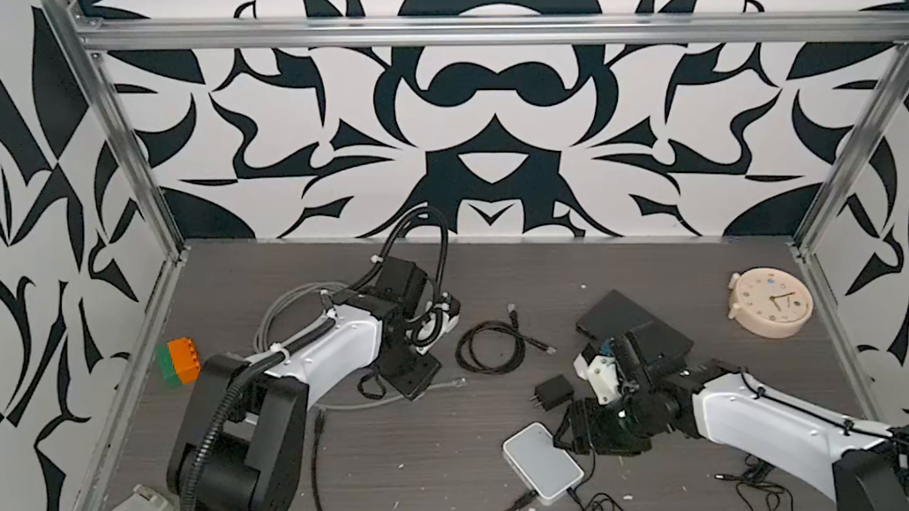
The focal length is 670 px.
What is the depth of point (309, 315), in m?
1.131
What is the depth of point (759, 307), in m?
1.117
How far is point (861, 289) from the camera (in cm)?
113.9
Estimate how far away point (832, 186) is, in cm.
117.9
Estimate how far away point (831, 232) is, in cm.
123.1
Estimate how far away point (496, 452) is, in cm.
96.5
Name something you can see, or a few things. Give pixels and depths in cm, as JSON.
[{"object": "orange green toy block", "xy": [181, 364], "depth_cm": 104.0}]
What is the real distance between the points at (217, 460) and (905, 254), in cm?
102.3
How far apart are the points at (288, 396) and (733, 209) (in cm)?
99.7
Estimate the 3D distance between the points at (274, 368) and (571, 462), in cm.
50.8
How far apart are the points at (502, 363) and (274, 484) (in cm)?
56.5
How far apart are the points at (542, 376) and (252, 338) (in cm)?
47.1
